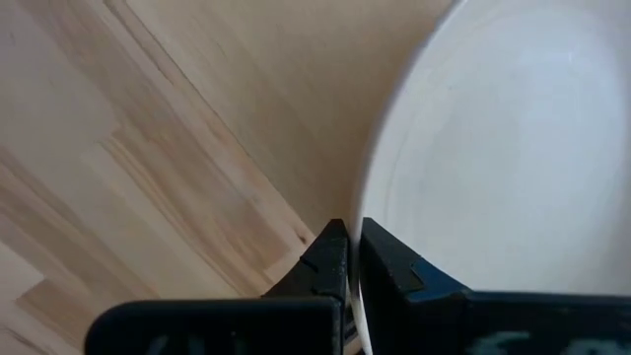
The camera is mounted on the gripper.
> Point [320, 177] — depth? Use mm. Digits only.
135
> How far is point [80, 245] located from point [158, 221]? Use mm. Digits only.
63
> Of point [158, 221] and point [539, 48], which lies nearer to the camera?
point [539, 48]
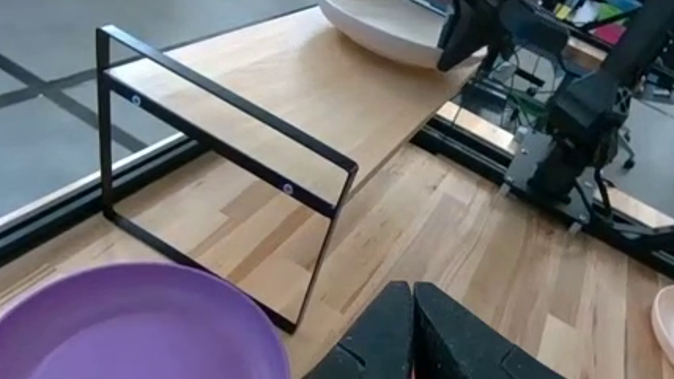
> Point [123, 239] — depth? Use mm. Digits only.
451
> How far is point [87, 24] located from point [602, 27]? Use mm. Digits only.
2253
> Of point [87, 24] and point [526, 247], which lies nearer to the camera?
point [526, 247]
